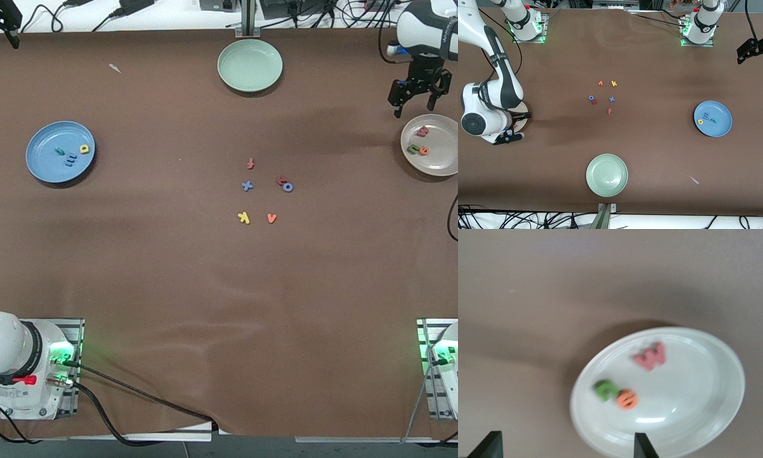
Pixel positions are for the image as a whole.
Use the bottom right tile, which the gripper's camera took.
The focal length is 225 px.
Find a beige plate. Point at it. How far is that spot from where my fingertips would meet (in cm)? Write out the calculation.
Where the fingertips would meet: pixel (570, 437), depth ≈ 16.4 cm
Beige plate: pixel (694, 389), depth ≈ 27.4 cm
Forward = object depth - fingertip depth = 27.4 - 16.4 = 11.0 cm
Right of the fingertips ≈ 14.5 cm
Down from the fingertips ≈ -1.9 cm
Total distance = √(forward² + right² + down²) = √(11.0² + 14.5² + (-1.9)²) = 18.3 cm
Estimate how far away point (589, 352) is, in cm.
25.6
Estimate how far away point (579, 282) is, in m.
0.220
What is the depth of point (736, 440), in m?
0.323
